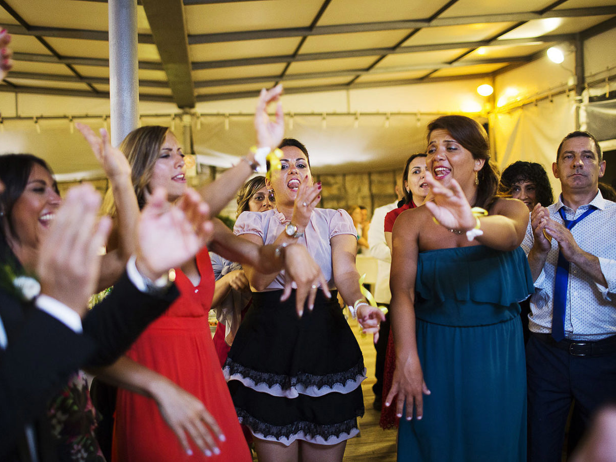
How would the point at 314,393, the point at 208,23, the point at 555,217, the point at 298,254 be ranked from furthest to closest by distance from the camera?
the point at 208,23 → the point at 555,217 → the point at 314,393 → the point at 298,254

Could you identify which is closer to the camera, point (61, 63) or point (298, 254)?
point (298, 254)

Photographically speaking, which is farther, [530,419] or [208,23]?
[208,23]

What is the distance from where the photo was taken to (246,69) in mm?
6785

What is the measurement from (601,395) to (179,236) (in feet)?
7.01

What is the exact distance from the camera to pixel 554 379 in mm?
2204

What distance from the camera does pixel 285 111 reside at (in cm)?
741

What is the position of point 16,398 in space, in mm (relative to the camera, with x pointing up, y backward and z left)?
(-251, -696, 437)

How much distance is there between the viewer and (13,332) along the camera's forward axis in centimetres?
78

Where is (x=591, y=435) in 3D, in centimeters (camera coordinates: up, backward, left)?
(-33, -75, -45)

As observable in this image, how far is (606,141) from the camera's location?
5.73 m

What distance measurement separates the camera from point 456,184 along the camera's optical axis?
53.6 inches

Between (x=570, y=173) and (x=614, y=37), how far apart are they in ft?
15.6

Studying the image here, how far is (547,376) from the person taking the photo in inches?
87.4

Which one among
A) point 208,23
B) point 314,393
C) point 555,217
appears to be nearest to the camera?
point 314,393

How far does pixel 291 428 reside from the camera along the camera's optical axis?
1939 millimetres

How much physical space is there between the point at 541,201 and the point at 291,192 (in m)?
1.80

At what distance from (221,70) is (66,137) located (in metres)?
2.41

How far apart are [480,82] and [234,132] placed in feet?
14.7

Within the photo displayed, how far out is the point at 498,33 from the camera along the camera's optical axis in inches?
247

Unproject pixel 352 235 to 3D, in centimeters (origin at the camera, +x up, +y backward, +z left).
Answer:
(-2, -213, -20)

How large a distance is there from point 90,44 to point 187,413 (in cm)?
566

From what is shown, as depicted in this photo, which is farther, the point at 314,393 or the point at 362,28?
the point at 362,28
